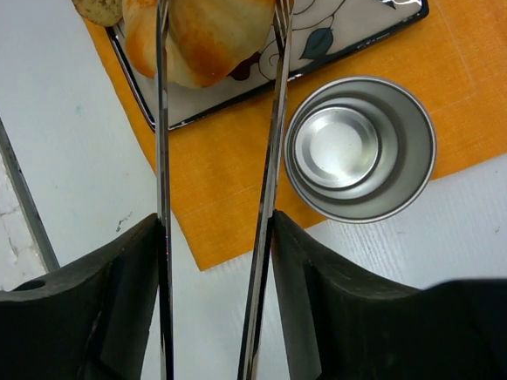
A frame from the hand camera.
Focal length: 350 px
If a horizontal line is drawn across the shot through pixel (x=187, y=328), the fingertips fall above it.
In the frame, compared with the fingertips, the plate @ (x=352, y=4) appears higher.
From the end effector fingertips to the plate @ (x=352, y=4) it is 18.3 centimeters.
